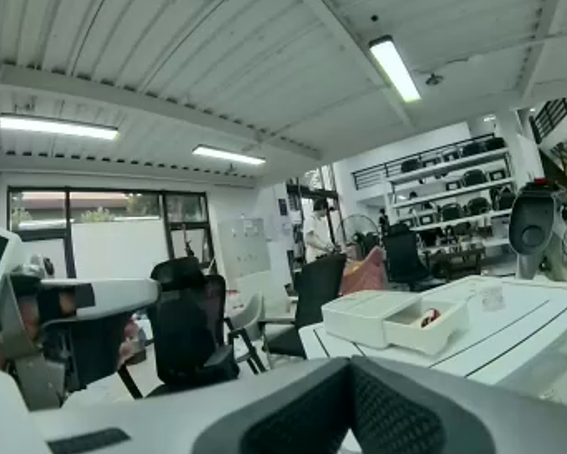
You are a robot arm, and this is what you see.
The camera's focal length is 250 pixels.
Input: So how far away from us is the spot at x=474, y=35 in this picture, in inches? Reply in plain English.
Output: Seen from the camera, the spot at x=474, y=35 lies at a depth of 66.2 inches.
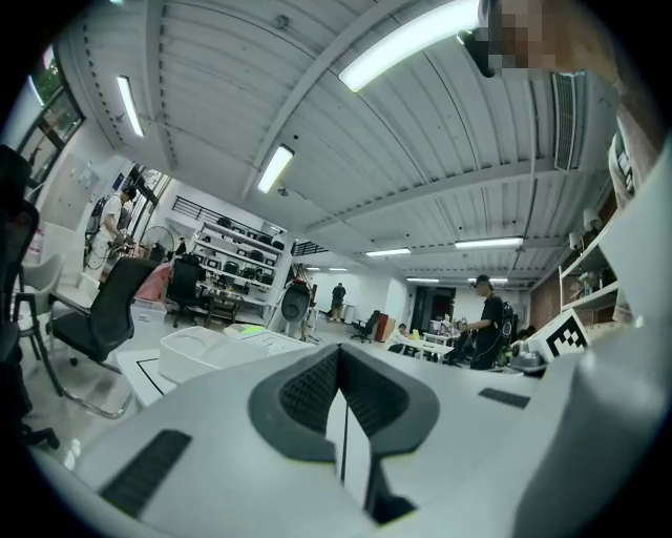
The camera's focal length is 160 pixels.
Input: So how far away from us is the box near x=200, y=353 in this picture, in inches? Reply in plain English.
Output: Seen from the camera, the box near x=200, y=353 lies at a depth of 10.7 inches.
